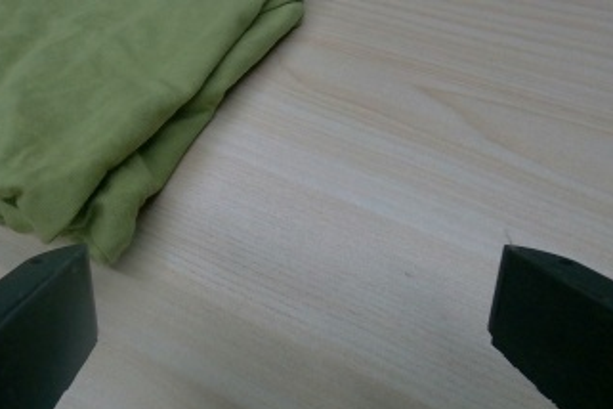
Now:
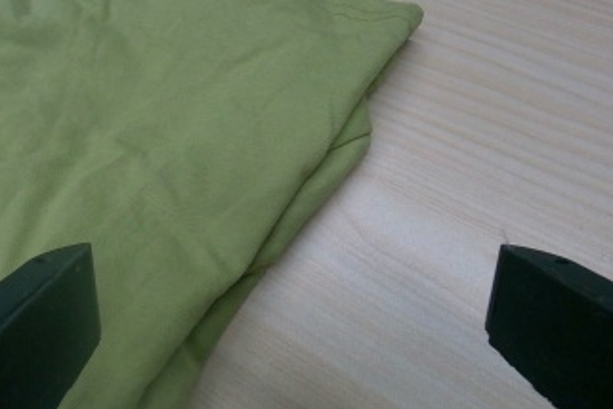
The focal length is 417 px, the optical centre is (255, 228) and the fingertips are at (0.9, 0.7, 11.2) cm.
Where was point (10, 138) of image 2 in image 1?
out of view
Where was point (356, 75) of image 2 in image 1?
out of view
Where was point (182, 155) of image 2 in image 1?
[134, 24]
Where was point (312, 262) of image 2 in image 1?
[258, 106]
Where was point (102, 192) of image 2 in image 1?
[62, 53]
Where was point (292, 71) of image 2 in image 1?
out of view
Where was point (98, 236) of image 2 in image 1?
[59, 78]
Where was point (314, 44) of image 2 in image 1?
out of view
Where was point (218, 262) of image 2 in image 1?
[169, 87]
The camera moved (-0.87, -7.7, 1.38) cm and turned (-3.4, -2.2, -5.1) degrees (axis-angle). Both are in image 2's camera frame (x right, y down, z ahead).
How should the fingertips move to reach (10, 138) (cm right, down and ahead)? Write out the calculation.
Match in image 1: out of view, so can't triangulate
Depth by eye ≈ 16.8 cm
Right of the camera = (x − centre x) × depth ÷ focal length = (10 − 255) × 16.8 ÷ 417 = -9.9 cm
Down from the camera = (y − centre y) × depth ÷ focal length = (138 − 228) × 16.8 ÷ 417 = -3.6 cm
From the fingertips = (right, down, depth) − fingertips = (-9.9, -3.6, 16.8) − (0.9, 0.7, 11.2) = (-10.8, -4.3, 5.6) cm
Between the fingers? no
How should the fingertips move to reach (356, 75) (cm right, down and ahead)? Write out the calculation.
Match in image 1: out of view, so can't triangulate
Depth by eye ≈ 17.5 cm
Right of the camera = (x − centre x) × depth ÷ focal length = (356 − 255) × 17.5 ÷ 417 = 4.2 cm
Down from the camera = (y − centre y) × depth ÷ focal length = (75 − 228) × 17.5 ÷ 417 = -6.4 cm
From the fingertips = (right, down, depth) − fingertips = (4.2, -6.4, 17.5) − (0.9, 0.7, 11.2) = (3.3, -7.1, 6.3) cm
Between the fingers? no
